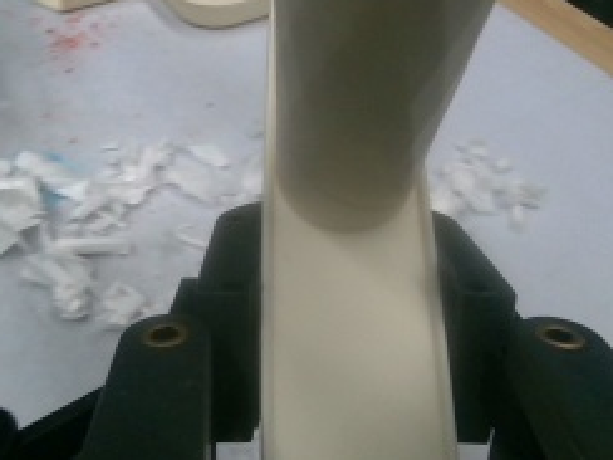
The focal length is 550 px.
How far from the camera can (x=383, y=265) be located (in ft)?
0.292

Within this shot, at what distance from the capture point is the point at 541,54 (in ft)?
1.359

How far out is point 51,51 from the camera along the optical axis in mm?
359

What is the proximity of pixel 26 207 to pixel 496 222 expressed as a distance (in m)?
0.241

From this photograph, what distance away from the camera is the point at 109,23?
38.4 cm

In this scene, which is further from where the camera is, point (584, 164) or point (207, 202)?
point (584, 164)

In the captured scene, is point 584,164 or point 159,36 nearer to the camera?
point 584,164

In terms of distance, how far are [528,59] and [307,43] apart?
1.257ft

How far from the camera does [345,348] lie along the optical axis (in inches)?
3.14

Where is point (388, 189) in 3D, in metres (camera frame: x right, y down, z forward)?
(0.014, -0.007, 0.094)

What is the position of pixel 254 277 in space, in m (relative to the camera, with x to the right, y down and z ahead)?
(-0.008, 0.007, 0.084)

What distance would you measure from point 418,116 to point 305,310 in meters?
0.034

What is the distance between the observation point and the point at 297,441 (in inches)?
2.82

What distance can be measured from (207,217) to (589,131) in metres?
0.254

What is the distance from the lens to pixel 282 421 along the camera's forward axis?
73 mm

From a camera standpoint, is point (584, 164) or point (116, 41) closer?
point (584, 164)

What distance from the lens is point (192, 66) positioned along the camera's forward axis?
36.2cm

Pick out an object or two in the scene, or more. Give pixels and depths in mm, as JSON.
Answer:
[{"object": "handle", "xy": [360, 119], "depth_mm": 82}]
